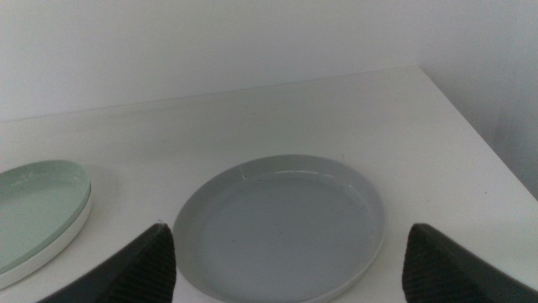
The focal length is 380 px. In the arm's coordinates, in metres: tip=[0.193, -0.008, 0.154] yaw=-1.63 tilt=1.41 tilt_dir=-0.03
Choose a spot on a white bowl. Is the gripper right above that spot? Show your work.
White bowl: pixel (58, 238)
Going straight down, the gripper lands: below the picture
Offset right in the picture ≈ -0.222 m
Offset up in the picture ≈ 0.178 m
Picture right, in the arm's axes = (cos(yaw), sin(yaw)) = (cos(-1.63), sin(-1.63)) = (-0.059, -0.998)
Picture up, in the arm's axes = (-sin(yaw), cos(yaw)) = (0.998, -0.059)
Move = offset right × picture right + offset up × picture up = -0.222 × (-0.059, -0.998) + 0.178 × (0.998, -0.059) = (0.191, 0.211) m
Target = tip + move = (0.193, -0.008) + (0.191, 0.211) = (0.384, 0.203) m
Length of the move = √(0.191² + 0.211²) = 0.285 m
Lined up (within 0.02 m)? 0.285 ≥ 0.02, so no
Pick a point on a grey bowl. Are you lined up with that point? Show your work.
Grey bowl: pixel (282, 226)
Going straight down, the gripper lands: below the picture
Offset right in the picture ≈ -0.016 m
Offset up in the picture ≈ 0.177 m
Picture right, in the arm's axes = (cos(yaw), sin(yaw)) = (cos(-1.63), sin(-1.63)) = (-0.059, -0.998)
Picture up, in the arm's axes = (-sin(yaw), cos(yaw)) = (0.998, -0.059)
Move = offset right × picture right + offset up × picture up = -0.016 × (-0.059, -0.998) + 0.177 × (0.998, -0.059) = (0.178, 0.006) m
Target = tip + move = (0.193, -0.008) + (0.178, 0.006) = (0.371, -0.002) m
Length of the move = √(0.178² + 0.006²) = 0.178 m
Lined up (within 0.02 m)? 0.178 ≥ 0.02, so no
